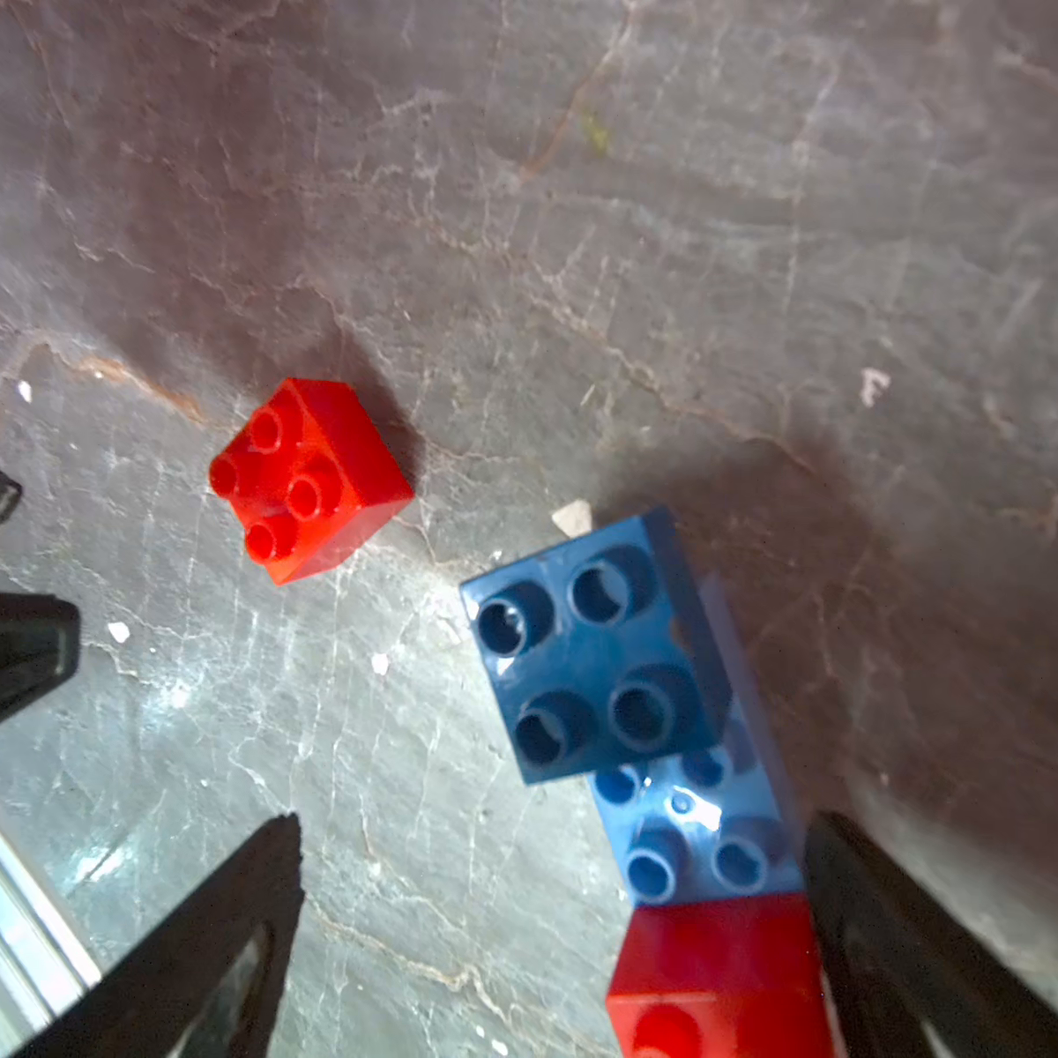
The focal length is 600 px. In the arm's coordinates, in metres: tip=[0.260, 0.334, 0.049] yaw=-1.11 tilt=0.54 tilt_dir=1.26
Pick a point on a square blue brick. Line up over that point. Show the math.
Square blue brick: at (587, 651)
Spot straight below the gripper: (616, 754)
Error right in the image ~ 0.008 m (as if seen from straight overhead; perspective puts the point's pixel left of the landing spot)
Error up in the image ~ 0.034 m
Image right, in the arm's axes = (cos(yaw), sin(yaw)) = (cos(-1.11), sin(-1.11)) = (0.445, -0.896)
Image up, in the arm's axes = (-sin(yaw), cos(yaw)) = (0.896, 0.445)
Move = error right * image right + error up * image up = 0.008 * (0.445, -0.896) + 0.034 * (0.896, 0.445) = (0.034, 0.008) m
Target = tip + move = (0.260, 0.334) + (0.034, 0.008) = (0.294, 0.342) m
Length of the move = sqrt(0.034**2 + 0.008**2) = 0.035 m
Lined up before the move (within 0.02 m)? 0.035 >= 0.02, so no
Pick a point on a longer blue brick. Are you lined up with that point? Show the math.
Longer blue brick: at (704, 828)
Spot straight below the gripper: (616, 754)
Error right in the image ~ 0.021 m
Error up in the image ~ 0.003 m
Image right, in the arm's axes = (cos(yaw), sin(yaw)) = (cos(-1.11), sin(-1.11)) = (0.445, -0.896)
Image up, in the arm's axes = (-sin(yaw), cos(yaw)) = (0.896, 0.445)
Move = error right * image right + error up * image up = 0.021 * (0.445, -0.896) + 0.003 * (0.896, 0.445) = (0.012, -0.017) m
Target = tip + move = (0.260, 0.334) + (0.012, -0.017) = (0.272, 0.317) m
Length of the move = sqrt(0.012**2 + (-0.017)**2) = 0.021 m
Lined up (within 0.02 m)? 0.021 >= 0.02, so no
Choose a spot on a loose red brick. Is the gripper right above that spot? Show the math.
Loose red brick: at (309, 480)
Spot straight below the gripper: (616, 754)
Error right in the image ~ -0.057 m
Error up in the image ~ 0.055 m
Image right, in the arm's axes = (cos(yaw), sin(yaw)) = (cos(-1.11), sin(-1.11)) = (0.445, -0.896)
Image up, in the arm's axes = (-sin(yaw), cos(yaw)) = (0.896, 0.445)
Move = error right * image right + error up * image up = -0.057 * (0.445, -0.896) + 0.055 * (0.896, 0.445) = (0.024, 0.076) m
Target = tip + move = (0.260, 0.334) + (0.024, 0.076) = (0.284, 0.410) m
Length of the move = sqrt(0.024**2 + 0.076**2) = 0.080 m
Lined up (within 0.02 m)? 0.080 >= 0.02, so no
